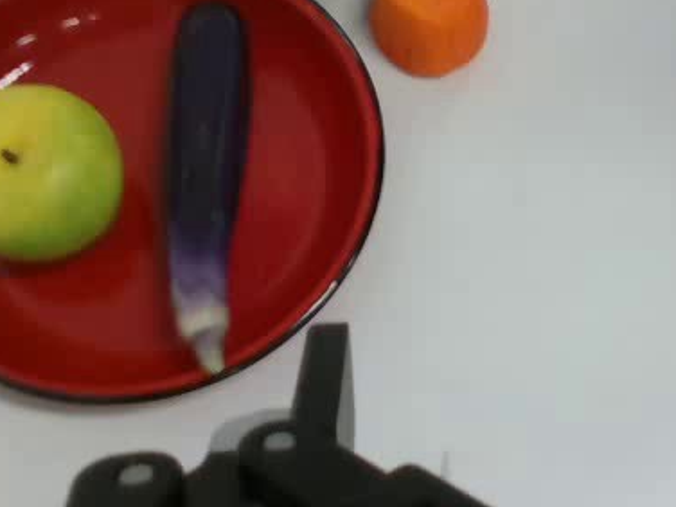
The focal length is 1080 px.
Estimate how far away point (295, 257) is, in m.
0.540
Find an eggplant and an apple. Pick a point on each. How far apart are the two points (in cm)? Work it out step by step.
Eggplant: pixel (205, 175), depth ~ 51.9 cm
Apple: pixel (26, 171), depth ~ 48.6 cm
Gap across the image ~ 7.3 cm
Depth gap = 51.9 - 48.6 = 3.3 cm
Distance = sqrt(gap across the image**2 + depth gap**2) = sqrt(7.3**2 + 3.3**2) = 8.0 cm
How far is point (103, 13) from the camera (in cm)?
58.0
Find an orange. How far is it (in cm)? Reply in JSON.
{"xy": [428, 6], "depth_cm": 54.5}
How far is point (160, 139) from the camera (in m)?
0.563
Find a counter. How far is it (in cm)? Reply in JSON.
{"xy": [556, 295], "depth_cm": 54.0}
